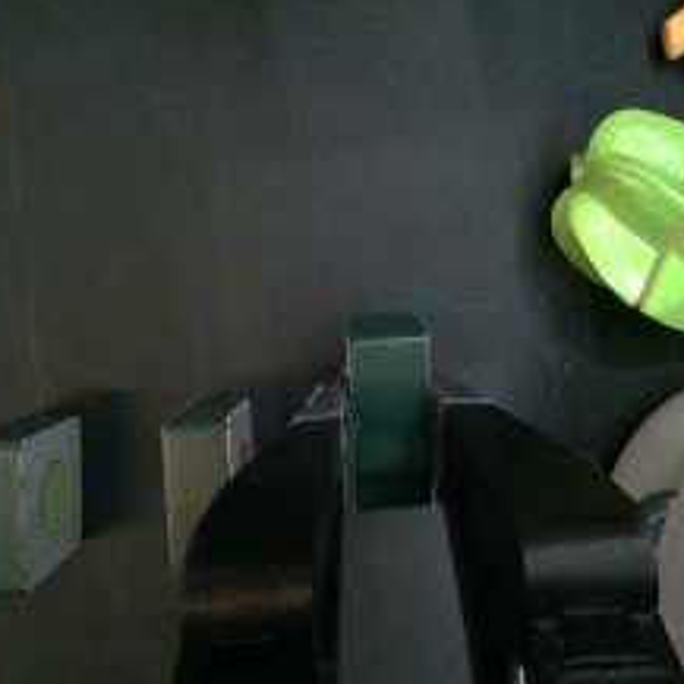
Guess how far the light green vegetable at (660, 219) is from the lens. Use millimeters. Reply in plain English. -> Its depth is about 166 mm.
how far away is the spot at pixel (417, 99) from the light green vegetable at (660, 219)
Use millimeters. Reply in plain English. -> About 98 mm, straight-line.
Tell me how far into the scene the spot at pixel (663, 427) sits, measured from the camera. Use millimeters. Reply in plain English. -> Roughly 185 mm from the viewpoint.
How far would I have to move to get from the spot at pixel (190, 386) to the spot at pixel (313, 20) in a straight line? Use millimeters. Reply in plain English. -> Best guess: 123 mm.
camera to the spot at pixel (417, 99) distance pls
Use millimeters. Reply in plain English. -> Close to 204 mm.
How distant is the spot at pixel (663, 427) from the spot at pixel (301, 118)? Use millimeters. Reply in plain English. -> Looks like 171 mm.
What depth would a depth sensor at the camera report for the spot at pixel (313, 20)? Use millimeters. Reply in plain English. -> About 203 mm.
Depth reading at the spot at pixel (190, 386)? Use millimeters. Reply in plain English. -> Looks like 202 mm.
